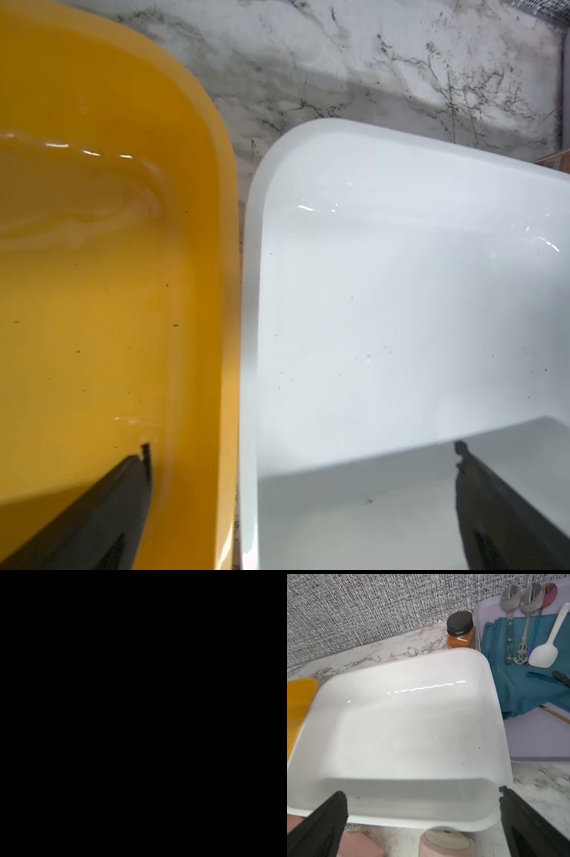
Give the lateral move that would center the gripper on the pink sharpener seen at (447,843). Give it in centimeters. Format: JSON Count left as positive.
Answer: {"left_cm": -2.4}
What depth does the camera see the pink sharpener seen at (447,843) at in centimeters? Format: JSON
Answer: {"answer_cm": 15.9}
